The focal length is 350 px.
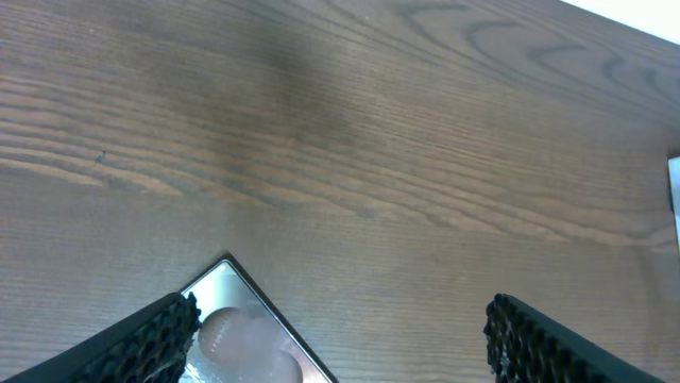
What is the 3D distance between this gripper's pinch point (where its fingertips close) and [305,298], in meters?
0.235

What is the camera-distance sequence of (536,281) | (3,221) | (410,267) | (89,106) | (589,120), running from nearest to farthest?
(3,221), (89,106), (410,267), (536,281), (589,120)

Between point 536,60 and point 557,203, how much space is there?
196mm

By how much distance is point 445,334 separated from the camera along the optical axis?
356 millimetres

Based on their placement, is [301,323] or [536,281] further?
[536,281]

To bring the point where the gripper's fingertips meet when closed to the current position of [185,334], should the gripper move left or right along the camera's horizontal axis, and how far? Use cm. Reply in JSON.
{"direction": "left", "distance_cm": 4.3}

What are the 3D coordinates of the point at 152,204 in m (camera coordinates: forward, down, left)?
(0.292, 0.011, 0.162)

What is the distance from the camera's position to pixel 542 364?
7.5 cm

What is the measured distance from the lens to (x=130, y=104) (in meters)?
0.299

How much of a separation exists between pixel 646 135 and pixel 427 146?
1.258 feet

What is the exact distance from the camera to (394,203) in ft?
1.188

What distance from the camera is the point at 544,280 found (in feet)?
1.334

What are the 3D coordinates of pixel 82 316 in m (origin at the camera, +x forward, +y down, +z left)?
(0.264, 0.096, 0.202)

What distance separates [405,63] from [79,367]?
0.399 meters

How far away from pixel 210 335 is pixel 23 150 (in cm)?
20.9

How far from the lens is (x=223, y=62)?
0.330 metres

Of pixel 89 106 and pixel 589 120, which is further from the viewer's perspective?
pixel 589 120

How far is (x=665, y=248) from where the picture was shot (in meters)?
0.483

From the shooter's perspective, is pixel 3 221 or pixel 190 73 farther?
pixel 190 73

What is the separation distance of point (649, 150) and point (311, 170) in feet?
1.694

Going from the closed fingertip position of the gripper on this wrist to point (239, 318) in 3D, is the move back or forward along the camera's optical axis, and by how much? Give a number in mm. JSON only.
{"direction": "forward", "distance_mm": 202}

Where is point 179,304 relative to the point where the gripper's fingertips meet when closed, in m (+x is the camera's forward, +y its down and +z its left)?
(-0.004, -0.004, 0.043)

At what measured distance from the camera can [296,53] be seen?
0.356 m

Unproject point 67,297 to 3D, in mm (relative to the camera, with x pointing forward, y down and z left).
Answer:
(263, 81, 213)

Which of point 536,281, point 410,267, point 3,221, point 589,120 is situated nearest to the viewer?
point 3,221

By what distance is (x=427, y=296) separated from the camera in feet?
1.170

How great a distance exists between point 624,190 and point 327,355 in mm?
462
